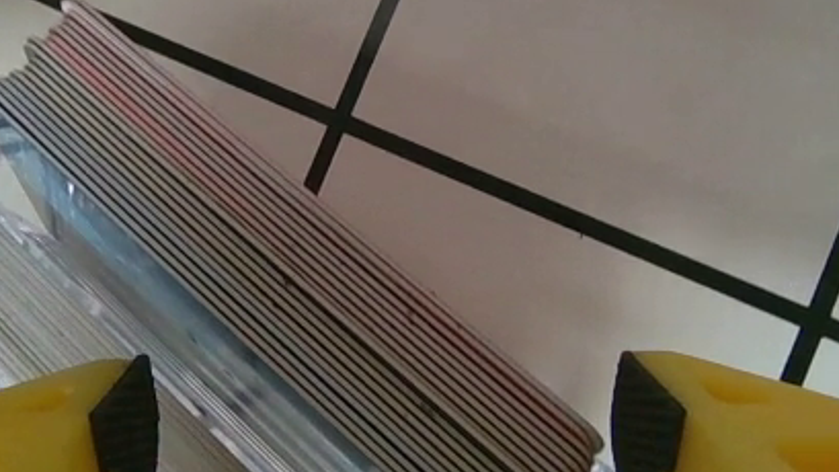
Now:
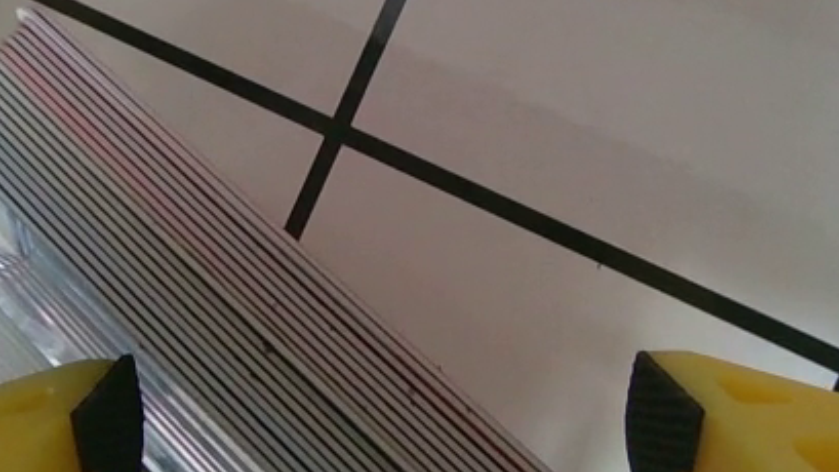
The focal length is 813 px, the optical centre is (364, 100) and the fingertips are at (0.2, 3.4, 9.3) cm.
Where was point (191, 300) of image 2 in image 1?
[224, 247]
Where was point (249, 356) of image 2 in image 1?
[273, 290]
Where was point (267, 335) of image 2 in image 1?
[289, 272]
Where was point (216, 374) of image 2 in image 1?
[245, 307]
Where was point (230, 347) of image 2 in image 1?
[257, 284]
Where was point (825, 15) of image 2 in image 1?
[782, 10]
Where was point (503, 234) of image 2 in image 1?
[493, 209]
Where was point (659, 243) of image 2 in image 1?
[633, 215]
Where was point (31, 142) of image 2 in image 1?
[80, 117]
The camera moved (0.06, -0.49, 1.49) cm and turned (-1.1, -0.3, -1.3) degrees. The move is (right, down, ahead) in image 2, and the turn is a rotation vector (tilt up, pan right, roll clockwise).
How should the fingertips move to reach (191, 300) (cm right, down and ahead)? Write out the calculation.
Match in image 1: (224, 247)
Lens distortion: small
With the camera's turn undone = (224, 247) rotated by (1.1, 0.3, 1.3) degrees = (226, 228)
Shift in y = 228 - 300 = -72 px
Pixels from centre = 228 - 100 = 128 px
Depth = (focal length * move down - pixels from centre * move ahead) / shift = (813 * (-0.49) - 128 * 1.49) / (-72) = (-398.37 - 190.72) / (-72) = -589.09 / (-72) = 8.2 cm
Right of the camera = (x - centre x) * depth / focal length = (191 - 364) * 8.2 / 813 = -1.7 cm
Down from the camera = (y - centre y) * depth / focal length = (300 - 100) * 8.2 / 813 = 2.0 cm
From the fingertips = (right, down, depth) - fingertips = (-1.7, 2.0, 8.2) - (0.2, 3.4, 9.3) = (-1.9, -1.4, -1.1) cm
Would the fingertips close on that exact spot? no
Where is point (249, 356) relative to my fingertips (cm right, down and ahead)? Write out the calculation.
Match in image 1: (273, 290)
Lens distortion: small
With the camera's turn undone = (273, 290) rotated by (1.1, 0.3, 1.3) degrees = (274, 271)
Shift in y = 271 - 356 = -85 px
Pixels from centre = 271 - 100 = 171 px
Depth = (focal length * move down - pixels from centre * move ahead) / shift = (813 * (-0.49) - 171 * 1.49) / (-85) = (-398.37 - 254.79) / (-85) = -653.16 / (-85) = 7.7 cm
Right of the camera = (x - centre x) * depth / focal length = (249 - 364) * 7.7 / 813 = -1.1 cm
Down from the camera = (y - centre y) * depth / focal length = (356 - 100) * 7.7 / 813 = 2.4 cm
From the fingertips = (right, down, depth) - fingertips = (-1.1, 2.4, 7.7) - (0.2, 3.4, 9.3) = (-1.3, -1.0, -1.6) cm
Would the fingertips close on that exact spot? maybe
